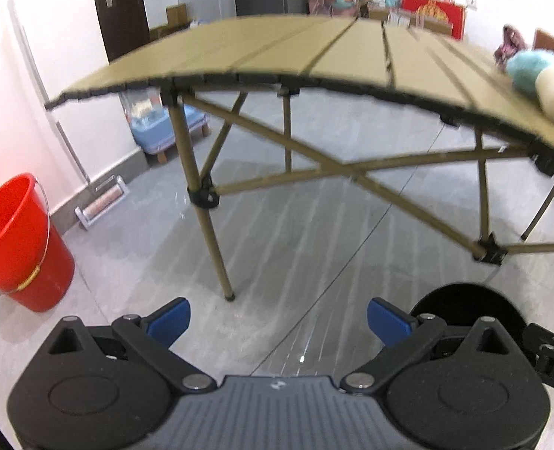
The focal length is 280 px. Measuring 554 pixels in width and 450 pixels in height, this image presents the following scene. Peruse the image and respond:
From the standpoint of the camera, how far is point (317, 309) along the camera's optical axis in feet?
1.853

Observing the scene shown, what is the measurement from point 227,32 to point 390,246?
59.5 centimetres

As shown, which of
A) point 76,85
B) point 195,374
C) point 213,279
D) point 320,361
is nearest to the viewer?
point 195,374

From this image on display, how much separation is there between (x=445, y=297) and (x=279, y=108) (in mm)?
1144

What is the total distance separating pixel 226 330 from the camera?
541mm

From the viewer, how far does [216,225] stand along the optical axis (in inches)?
29.10

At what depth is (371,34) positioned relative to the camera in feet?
1.021

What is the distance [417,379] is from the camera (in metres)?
0.052

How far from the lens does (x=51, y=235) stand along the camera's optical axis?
0.536 meters

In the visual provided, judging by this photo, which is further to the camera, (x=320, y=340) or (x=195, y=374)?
(x=320, y=340)

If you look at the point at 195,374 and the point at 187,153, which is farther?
the point at 187,153

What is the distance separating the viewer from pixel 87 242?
28.33 inches

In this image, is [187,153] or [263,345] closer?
[187,153]

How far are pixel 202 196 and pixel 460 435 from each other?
367 mm

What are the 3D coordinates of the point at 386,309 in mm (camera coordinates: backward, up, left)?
(-108, -36, -47)

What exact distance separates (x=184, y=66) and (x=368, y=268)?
56.6 cm

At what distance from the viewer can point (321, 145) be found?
0.988 metres

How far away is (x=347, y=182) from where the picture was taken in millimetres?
835

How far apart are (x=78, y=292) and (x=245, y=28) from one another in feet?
2.421

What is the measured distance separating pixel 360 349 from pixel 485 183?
0.384 m

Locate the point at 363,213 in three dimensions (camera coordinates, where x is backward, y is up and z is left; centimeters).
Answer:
(-74.4, 3.3, -23.9)

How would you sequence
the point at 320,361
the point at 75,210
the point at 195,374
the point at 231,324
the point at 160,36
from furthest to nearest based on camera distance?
the point at 160,36 → the point at 75,210 → the point at 231,324 → the point at 320,361 → the point at 195,374

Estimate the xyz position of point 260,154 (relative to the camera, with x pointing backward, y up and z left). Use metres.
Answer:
(-0.957, 0.247, 0.058)
